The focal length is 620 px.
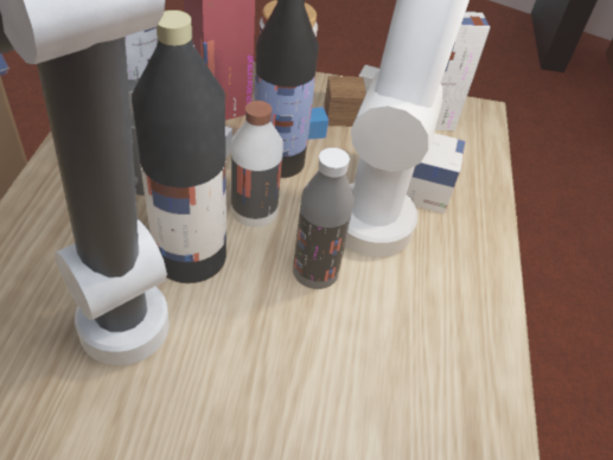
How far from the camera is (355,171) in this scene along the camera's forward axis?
0.889 meters

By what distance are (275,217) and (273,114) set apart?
13.3 centimetres

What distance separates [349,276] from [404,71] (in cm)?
26.0

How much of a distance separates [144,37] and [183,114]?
1.279ft

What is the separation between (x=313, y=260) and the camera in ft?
2.296

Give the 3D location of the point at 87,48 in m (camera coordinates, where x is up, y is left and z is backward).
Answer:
(0.107, 0.129, -0.363)

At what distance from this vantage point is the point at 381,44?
9.297 feet

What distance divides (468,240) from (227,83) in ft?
1.330

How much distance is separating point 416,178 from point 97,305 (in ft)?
1.454

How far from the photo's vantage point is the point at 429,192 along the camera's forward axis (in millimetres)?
827

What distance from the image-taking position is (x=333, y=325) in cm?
70.4

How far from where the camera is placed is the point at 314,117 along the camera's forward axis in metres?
0.912

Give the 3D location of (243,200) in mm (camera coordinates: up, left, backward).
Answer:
(36, 78, -767)

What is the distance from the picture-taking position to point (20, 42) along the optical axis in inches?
13.78

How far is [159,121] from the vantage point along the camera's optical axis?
1.824 ft

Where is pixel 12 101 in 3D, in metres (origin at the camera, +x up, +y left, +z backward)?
(0.487, 1.113, -2.320)

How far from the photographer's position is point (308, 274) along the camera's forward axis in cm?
72.0
